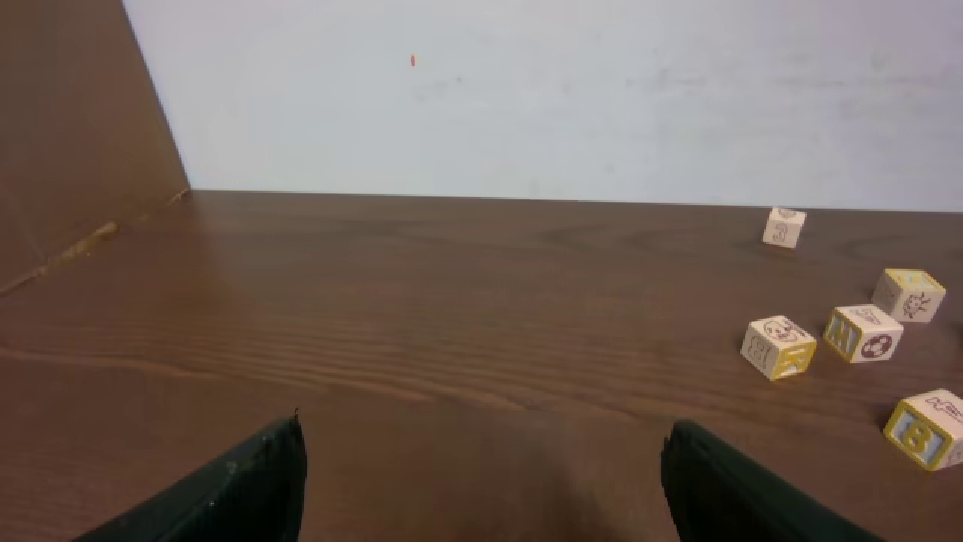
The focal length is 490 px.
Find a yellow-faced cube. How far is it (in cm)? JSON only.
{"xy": [777, 345], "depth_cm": 31.9}
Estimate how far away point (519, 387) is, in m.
0.336
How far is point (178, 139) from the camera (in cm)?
65.8
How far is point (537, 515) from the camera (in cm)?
25.6
